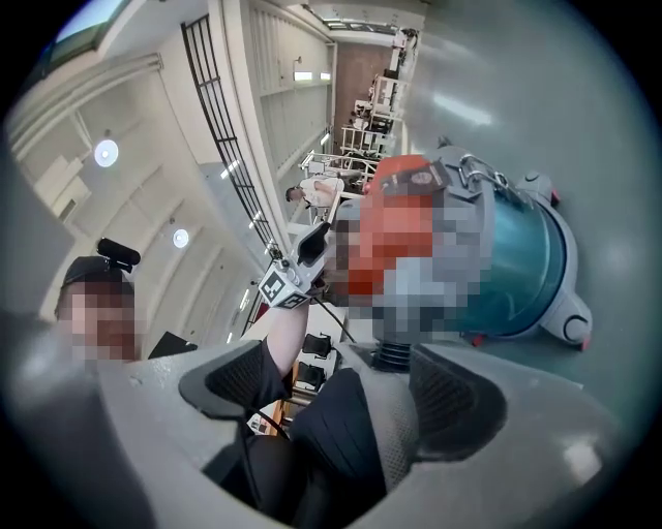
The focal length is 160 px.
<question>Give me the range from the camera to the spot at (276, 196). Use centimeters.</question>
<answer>I'd estimate 344.8 cm.</answer>
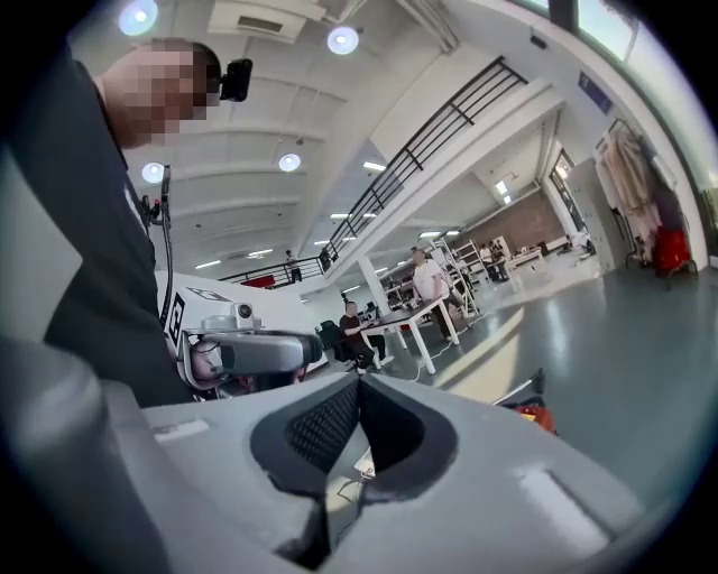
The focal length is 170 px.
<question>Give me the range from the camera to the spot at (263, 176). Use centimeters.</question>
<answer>I'd estimate 451.7 cm.</answer>
